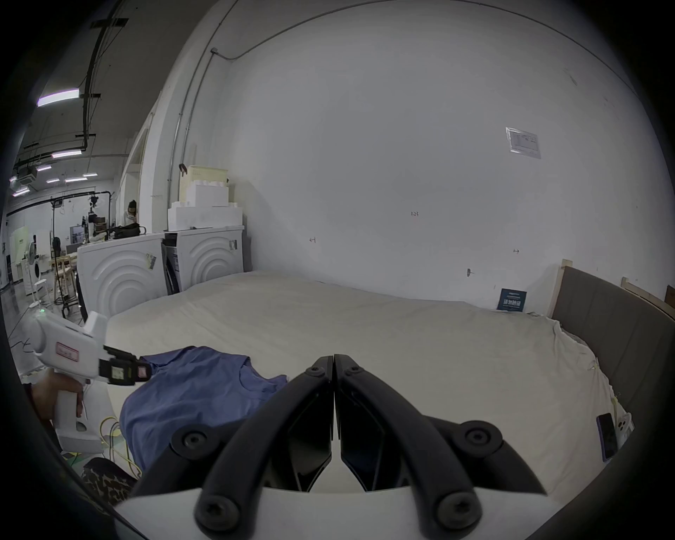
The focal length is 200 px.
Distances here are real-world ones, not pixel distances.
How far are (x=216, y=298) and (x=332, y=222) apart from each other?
813mm

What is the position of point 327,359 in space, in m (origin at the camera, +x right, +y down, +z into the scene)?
(-0.006, 0.050, 0.104)

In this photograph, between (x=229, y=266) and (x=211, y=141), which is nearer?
(x=229, y=266)

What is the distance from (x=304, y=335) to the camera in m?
0.642

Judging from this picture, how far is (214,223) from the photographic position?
1234mm

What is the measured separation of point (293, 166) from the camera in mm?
1286

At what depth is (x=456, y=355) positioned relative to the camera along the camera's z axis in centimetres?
52.2

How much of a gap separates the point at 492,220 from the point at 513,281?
364 millimetres

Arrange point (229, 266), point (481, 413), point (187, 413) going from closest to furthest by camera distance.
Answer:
point (187, 413) → point (481, 413) → point (229, 266)

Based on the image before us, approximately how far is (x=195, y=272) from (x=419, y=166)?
59.66 inches

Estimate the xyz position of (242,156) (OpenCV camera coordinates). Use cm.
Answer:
(-86.4, -103.4, 149.0)

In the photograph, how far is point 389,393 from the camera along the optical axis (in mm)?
66

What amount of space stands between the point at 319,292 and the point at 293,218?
61.9 centimetres

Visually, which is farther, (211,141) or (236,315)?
(211,141)

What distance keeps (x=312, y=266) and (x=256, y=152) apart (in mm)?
1099

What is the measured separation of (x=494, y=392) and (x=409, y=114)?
52.96 inches

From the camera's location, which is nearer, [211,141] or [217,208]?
[217,208]

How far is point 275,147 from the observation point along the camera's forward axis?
132.0 cm

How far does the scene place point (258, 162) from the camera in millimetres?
1420

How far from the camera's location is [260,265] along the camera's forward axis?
159.3cm

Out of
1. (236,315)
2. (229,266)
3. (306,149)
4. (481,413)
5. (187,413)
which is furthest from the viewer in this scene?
(229,266)

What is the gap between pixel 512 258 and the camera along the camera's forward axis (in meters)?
0.817

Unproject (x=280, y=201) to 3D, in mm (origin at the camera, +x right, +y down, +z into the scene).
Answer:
(-428, -515, 1388)
